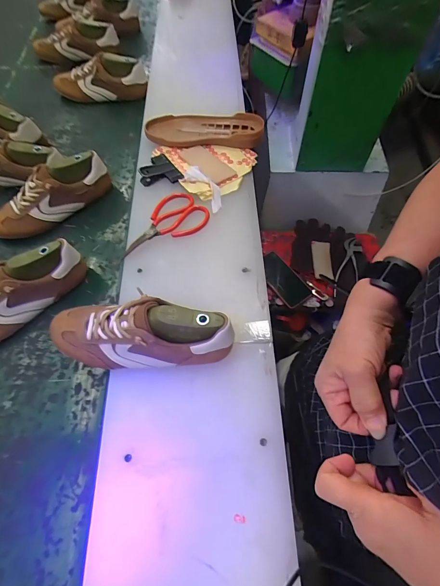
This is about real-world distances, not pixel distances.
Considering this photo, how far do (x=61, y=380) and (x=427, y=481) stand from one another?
1.645ft

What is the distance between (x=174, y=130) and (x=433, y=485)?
75.9 centimetres

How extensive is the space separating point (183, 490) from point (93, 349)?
0.218 meters

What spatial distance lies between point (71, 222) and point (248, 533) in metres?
0.644

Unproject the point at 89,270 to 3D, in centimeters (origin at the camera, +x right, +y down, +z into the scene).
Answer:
(-26.2, -4.6, 63.5)

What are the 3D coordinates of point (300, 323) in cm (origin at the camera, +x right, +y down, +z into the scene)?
(21.8, 8.3, 86.0)

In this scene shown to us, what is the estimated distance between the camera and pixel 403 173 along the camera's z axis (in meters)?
1.693

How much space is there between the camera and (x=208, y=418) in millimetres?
436

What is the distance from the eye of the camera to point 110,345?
1.417 ft

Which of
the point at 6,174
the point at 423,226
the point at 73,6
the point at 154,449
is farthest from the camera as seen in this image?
the point at 73,6

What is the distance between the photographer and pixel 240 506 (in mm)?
384

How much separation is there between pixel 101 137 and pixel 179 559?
2.868 feet

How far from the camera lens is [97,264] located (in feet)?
2.045

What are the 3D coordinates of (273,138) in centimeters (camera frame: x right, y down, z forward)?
(14.9, -43.2, 88.2)

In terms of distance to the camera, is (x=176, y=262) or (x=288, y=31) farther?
(x=288, y=31)

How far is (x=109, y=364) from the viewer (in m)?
0.445

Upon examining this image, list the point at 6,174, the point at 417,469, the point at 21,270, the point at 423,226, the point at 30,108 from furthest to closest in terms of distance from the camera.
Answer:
the point at 30,108 → the point at 6,174 → the point at 21,270 → the point at 423,226 → the point at 417,469

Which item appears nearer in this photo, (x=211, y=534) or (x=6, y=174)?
(x=211, y=534)

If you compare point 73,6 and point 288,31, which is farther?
point 73,6

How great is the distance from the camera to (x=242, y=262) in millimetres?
561

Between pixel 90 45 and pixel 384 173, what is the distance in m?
0.938

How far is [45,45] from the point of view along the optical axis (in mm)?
986

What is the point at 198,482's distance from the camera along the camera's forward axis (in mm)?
398
